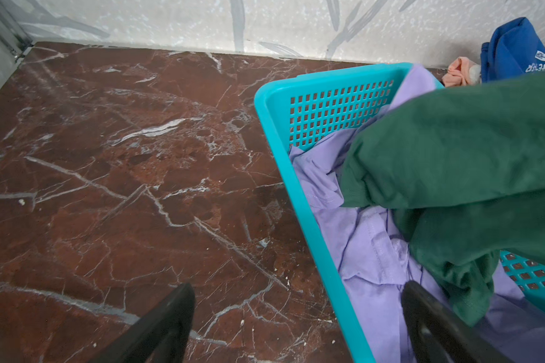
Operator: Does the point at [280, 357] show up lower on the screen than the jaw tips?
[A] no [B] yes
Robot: [B]
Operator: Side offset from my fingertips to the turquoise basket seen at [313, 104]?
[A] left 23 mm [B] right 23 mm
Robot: [B]
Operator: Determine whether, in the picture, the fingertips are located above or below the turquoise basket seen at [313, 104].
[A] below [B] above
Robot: [A]
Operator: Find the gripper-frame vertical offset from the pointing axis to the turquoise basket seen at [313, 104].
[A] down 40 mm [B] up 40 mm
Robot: [B]
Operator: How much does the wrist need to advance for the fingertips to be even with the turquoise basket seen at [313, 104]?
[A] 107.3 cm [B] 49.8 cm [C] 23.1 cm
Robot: [C]
